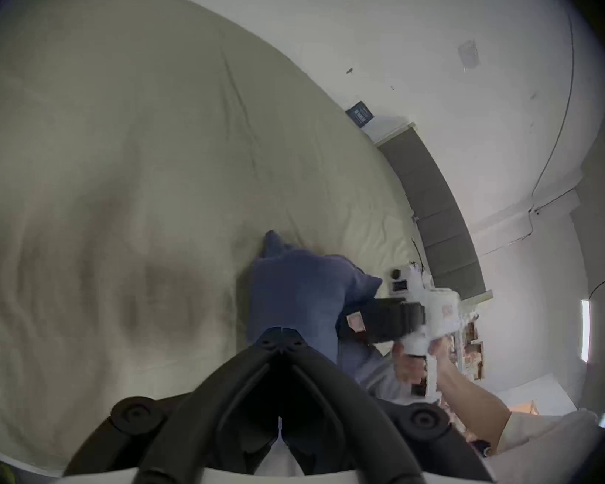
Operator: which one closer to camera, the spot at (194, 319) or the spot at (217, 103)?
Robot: the spot at (194, 319)
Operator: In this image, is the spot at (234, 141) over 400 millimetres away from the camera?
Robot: no
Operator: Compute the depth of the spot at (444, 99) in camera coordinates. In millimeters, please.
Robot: 1026 millimetres
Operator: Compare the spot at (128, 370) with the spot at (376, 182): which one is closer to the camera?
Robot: the spot at (128, 370)
